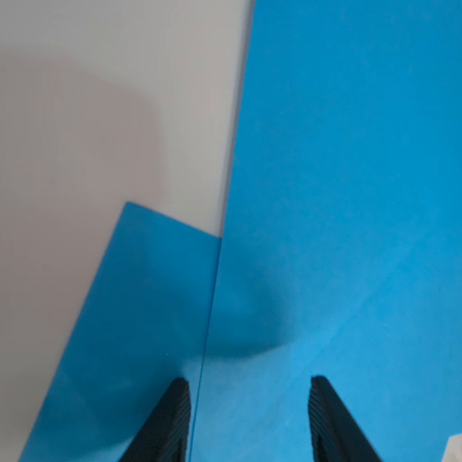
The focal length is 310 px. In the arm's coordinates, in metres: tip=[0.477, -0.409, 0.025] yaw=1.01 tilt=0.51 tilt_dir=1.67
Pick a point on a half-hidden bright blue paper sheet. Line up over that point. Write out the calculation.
Half-hidden bright blue paper sheet: pixel (382, 213)
Spot straight below the gripper: (242, 376)
Error right in the picture ≈ 0.060 m
Error up in the picture ≈ 0.048 m
Picture right, in the arm's axes = (cos(yaw), sin(yaw)) = (cos(1.01), sin(1.01)) = (0.532, 0.847)
Picture up, in the arm's axes = (-sin(yaw), cos(yaw)) = (-0.847, 0.532)
Move = error right · picture right + error up · picture up = 0.060 · (0.532, 0.847) + 0.048 · (-0.847, 0.532) = (-0.009, 0.076) m
New position = tip + move = (0.477, -0.409) + (-0.009, 0.076) = (0.468, -0.333) m
Distance to move = √((-0.009)² + 0.076²) = 0.077 m
Already lined up (within 0.02 m)? 0.077 ≥ 0.02, so no
